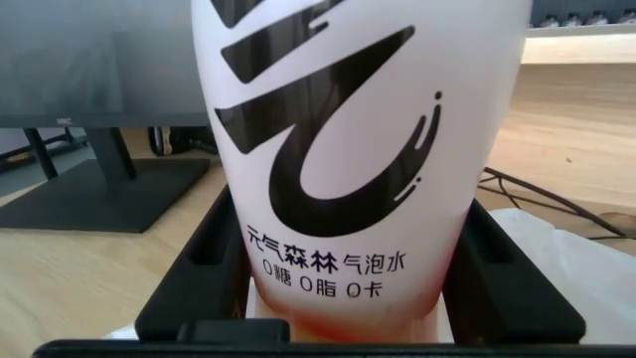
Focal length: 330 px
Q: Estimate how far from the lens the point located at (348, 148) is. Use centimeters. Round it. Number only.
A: 6
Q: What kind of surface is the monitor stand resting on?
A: A light wooden desk
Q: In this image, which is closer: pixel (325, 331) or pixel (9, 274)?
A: pixel (325, 331)
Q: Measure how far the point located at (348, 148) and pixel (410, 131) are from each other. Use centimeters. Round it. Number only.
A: 1
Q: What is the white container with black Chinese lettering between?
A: It is between the black gripper fingers at the bottom of the view.
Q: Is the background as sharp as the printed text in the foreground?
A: No, the background looks softer and blurrier than the printed text.
